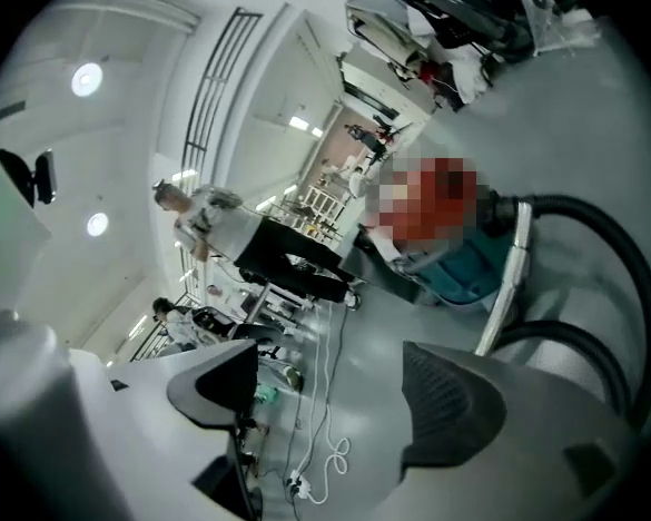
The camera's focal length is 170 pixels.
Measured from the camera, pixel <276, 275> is 1.13 m away.
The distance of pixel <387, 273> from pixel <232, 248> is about 0.94 m.
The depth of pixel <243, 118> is 2.04 m.
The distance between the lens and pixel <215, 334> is 1.24 m.
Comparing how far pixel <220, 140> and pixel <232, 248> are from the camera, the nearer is pixel <232, 248>.
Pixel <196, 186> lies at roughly 3.05 m from the camera.
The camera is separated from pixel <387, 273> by 0.61 m.
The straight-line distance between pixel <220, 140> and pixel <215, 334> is 2.97 m.
